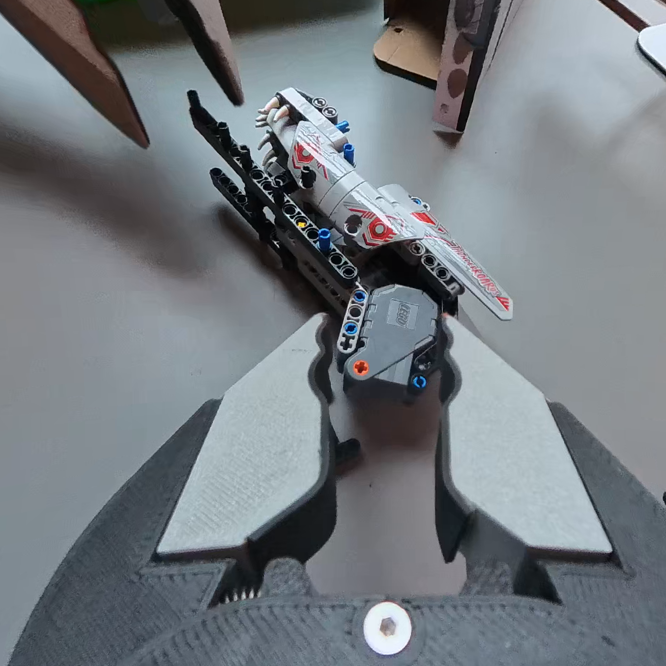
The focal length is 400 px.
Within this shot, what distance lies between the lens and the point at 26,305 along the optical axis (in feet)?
0.715

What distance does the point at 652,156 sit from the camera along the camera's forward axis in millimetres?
269

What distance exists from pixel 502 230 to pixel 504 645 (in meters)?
0.236

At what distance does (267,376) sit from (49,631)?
0.195 ft

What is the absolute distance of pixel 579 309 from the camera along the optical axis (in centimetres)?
21.1

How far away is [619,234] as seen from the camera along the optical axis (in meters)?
0.236

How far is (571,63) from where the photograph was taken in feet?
1.044

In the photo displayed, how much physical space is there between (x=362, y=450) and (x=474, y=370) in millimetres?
94

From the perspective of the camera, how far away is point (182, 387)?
0.196 metres

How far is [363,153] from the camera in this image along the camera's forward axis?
269 mm

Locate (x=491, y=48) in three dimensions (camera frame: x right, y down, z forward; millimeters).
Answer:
(109, -189, 264)

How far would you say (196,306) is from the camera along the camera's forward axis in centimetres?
21.6

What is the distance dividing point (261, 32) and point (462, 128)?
0.571 feet

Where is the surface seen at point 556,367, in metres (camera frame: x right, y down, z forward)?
(0.120, 0.019, 0.195)

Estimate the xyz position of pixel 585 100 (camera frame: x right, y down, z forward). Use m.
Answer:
(0.200, -0.181, 0.297)

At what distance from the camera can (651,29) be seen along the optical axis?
33.5 cm
